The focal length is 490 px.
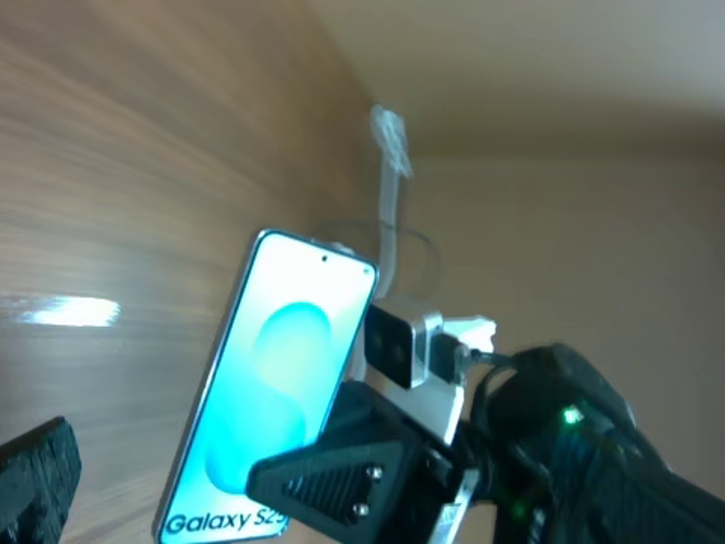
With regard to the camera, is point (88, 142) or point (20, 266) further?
point (88, 142)

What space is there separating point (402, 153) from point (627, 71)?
1.325 ft

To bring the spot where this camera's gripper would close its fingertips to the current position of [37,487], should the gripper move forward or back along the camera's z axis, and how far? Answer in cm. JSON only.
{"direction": "back", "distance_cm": 1.9}

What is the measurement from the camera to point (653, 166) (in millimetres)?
921

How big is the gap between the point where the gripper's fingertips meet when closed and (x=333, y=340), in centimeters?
11.5

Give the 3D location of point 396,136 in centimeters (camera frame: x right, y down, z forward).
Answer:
(6.1, -25.0, 91.2)

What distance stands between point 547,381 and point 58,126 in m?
0.329

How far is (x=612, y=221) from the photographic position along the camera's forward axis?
933 mm

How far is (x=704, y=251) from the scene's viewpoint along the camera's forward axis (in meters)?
0.875

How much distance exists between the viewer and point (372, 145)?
845 millimetres

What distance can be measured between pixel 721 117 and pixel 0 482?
94.8 centimetres

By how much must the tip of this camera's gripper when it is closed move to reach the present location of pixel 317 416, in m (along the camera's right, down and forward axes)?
(-0.012, 0.032, 0.129)

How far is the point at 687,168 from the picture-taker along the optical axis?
0.902 meters

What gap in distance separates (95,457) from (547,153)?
896 mm

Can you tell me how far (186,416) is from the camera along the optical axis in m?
0.428

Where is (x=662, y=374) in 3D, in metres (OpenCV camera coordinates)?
(0.508, 0.174, 0.870)

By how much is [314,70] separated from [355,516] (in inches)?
21.13

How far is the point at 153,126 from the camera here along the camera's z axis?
1.194ft

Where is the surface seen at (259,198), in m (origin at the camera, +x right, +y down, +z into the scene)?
(-0.111, -0.078, 0.517)

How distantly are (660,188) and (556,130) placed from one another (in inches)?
8.97

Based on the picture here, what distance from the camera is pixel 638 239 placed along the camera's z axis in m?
0.913

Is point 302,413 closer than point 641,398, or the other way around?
point 302,413

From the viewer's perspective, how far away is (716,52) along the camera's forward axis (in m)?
0.616

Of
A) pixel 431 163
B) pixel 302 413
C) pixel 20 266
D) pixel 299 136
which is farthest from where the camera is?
pixel 431 163

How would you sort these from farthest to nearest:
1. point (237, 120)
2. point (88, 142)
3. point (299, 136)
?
point (299, 136) → point (237, 120) → point (88, 142)

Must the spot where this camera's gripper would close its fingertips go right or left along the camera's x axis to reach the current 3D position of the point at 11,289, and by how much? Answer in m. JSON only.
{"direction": "left", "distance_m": 0.196}

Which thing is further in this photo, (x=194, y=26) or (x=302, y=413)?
(x=194, y=26)
